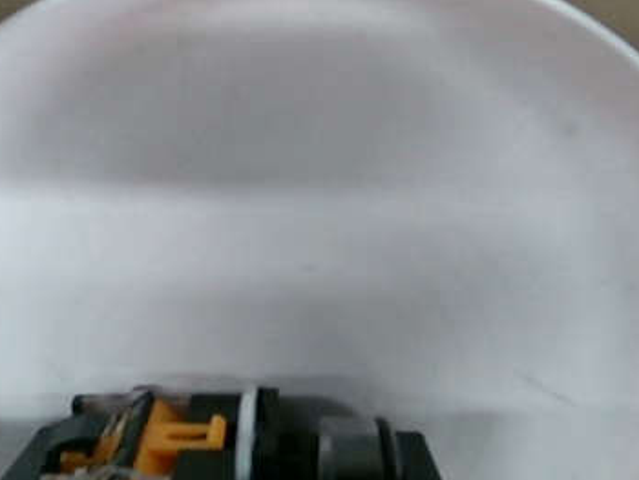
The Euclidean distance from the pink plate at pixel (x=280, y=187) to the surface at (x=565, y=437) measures 0.08 metres.
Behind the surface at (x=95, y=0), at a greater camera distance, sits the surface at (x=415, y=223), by 0.03 metres.
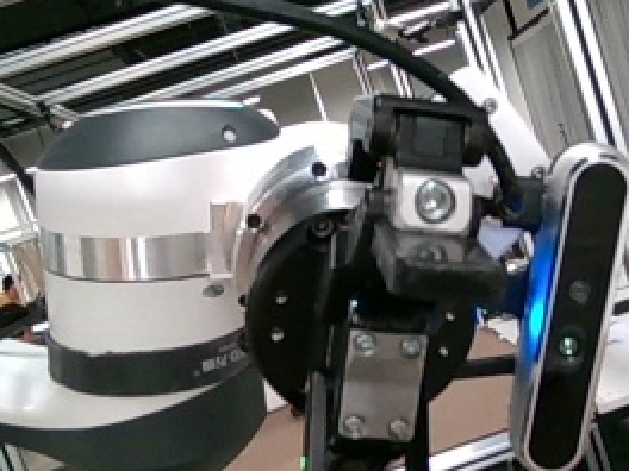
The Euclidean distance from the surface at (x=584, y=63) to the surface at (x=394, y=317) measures 0.95 metres.
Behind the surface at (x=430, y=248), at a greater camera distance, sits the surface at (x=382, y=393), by 0.05 metres.
